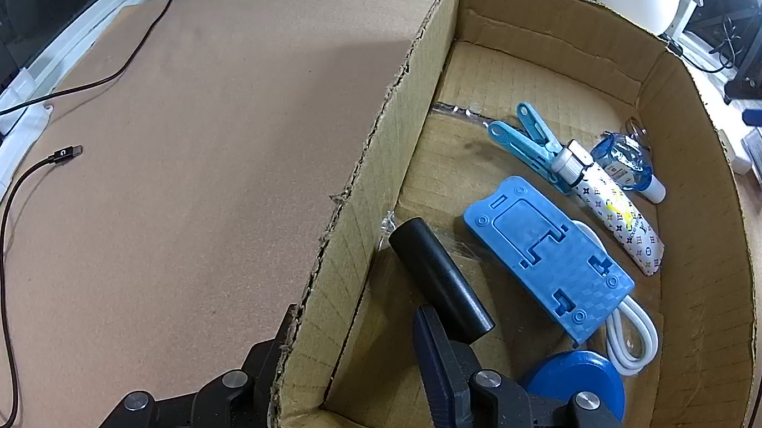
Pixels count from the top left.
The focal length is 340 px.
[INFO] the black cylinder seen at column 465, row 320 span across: 16 mm
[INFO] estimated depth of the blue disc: 101 mm
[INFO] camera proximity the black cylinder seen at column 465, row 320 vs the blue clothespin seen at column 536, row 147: The black cylinder
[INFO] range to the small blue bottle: 140 mm
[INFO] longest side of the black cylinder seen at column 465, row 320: 51 mm
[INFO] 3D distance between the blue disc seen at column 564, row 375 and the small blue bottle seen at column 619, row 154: 117 mm
